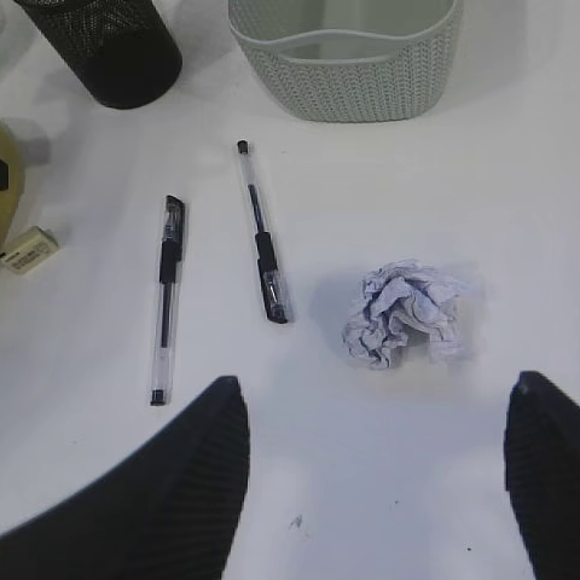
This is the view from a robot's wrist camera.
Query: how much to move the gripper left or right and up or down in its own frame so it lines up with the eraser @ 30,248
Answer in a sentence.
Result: The sideways and vertical offset from the gripper's axis to the eraser @ 30,248 is 23.0 cm to the left and 8.5 cm down.
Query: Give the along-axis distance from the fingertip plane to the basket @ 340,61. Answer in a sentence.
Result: Depth-wise, along the approach, the basket @ 340,61 lies in front of the fingers by 28.4 cm.
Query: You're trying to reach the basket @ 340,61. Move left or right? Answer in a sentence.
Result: In the photo, the basket @ 340,61 is found to the left of the gripper.
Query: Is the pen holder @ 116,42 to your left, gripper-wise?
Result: Yes
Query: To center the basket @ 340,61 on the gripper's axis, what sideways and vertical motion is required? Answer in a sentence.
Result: To line the gripper up with the basket @ 340,61 in its own frame, it should move 1.4 cm to the left and 3.7 cm up.
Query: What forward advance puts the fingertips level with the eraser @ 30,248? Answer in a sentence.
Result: The approach depth from the fingertips to the eraser @ 30,248 is about 28.7 cm.
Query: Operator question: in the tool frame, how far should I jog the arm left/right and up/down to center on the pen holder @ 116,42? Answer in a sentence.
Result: To line the gripper up with the pen holder @ 116,42 in its own frame, it should move 17.6 cm to the left and 4.2 cm up.
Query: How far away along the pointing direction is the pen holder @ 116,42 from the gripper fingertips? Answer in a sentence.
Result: The remaining forward travel before the fingers are even with the pen holder @ 116,42 is 36.2 cm.
